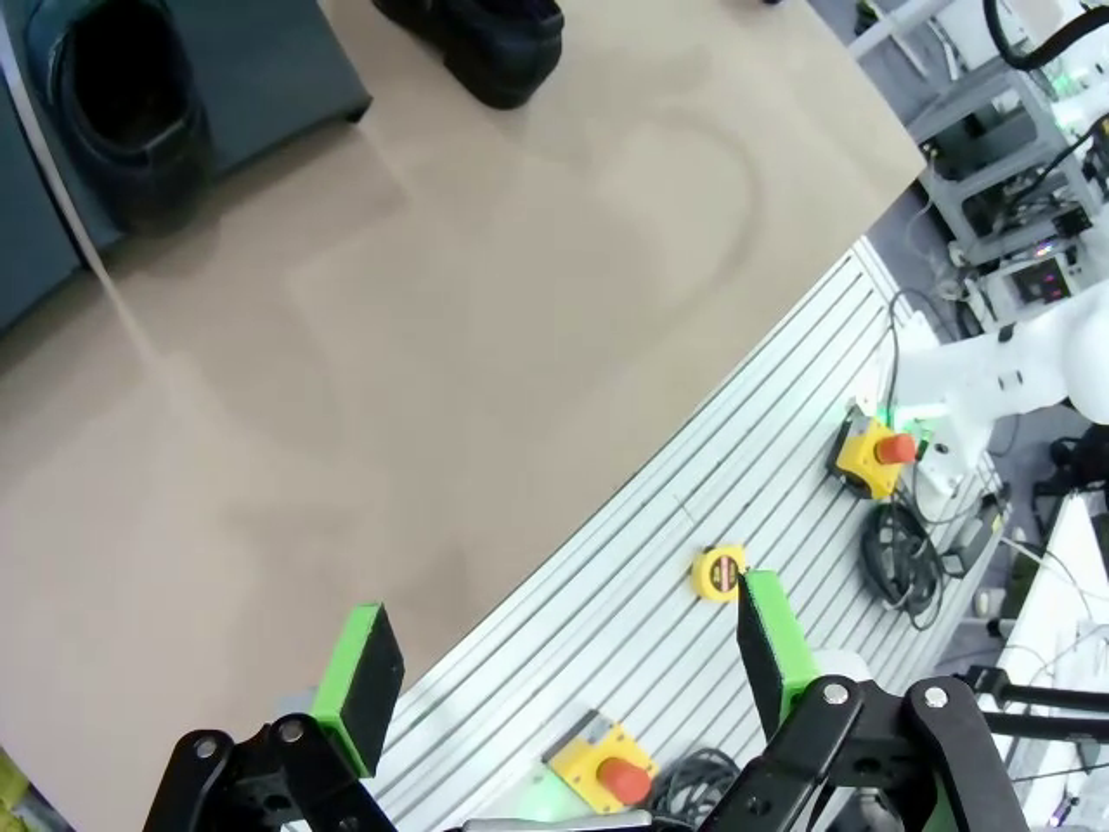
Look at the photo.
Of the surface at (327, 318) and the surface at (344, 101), the surface at (327, 318) is lower.
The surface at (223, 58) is 7.9 centimeters above the work surface.
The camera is 43.1 centimeters above the work surface.
